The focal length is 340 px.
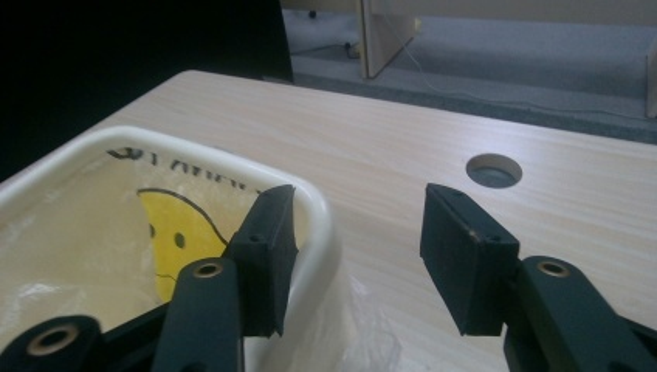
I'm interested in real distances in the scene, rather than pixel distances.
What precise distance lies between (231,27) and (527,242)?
1.269 metres

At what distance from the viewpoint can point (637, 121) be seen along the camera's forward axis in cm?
124.4

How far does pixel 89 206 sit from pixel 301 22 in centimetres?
266.1

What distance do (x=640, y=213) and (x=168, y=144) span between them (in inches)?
13.61

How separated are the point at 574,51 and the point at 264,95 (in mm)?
1834

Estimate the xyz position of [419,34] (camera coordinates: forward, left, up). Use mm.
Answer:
(2061, -559, 928)

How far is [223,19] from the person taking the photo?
1.201 m

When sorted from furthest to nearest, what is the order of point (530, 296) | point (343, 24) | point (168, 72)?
point (343, 24), point (168, 72), point (530, 296)

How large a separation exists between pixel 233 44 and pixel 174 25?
0.875ft

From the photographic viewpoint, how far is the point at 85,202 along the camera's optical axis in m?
0.177

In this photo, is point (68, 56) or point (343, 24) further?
point (343, 24)

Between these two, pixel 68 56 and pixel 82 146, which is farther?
pixel 68 56

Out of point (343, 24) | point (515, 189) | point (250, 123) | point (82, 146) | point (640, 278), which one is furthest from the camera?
point (343, 24)

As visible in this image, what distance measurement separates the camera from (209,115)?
0.481 m

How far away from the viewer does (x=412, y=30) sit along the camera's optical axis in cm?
199.3

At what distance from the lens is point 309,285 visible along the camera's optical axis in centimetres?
11.0

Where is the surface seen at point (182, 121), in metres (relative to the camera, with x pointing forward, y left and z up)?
(0.481, 0.209, 0.092)

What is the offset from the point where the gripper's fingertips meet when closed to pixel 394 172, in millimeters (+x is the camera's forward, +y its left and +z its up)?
(229, -58, 20)

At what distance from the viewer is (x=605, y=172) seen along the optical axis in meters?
0.300

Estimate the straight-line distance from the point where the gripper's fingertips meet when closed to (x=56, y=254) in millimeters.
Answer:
160

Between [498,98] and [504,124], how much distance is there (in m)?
1.281

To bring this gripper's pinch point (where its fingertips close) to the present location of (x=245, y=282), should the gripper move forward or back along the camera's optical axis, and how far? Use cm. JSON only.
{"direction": "back", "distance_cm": 4.1}

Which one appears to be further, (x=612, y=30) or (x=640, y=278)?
(x=612, y=30)

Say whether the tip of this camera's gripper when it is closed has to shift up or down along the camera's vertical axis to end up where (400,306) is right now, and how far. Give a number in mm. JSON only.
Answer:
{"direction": "down", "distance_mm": 80}

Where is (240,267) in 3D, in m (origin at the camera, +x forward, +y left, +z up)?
(0.071, 0.018, -0.017)

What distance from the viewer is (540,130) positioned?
35.2 centimetres

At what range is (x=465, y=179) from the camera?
1.051ft
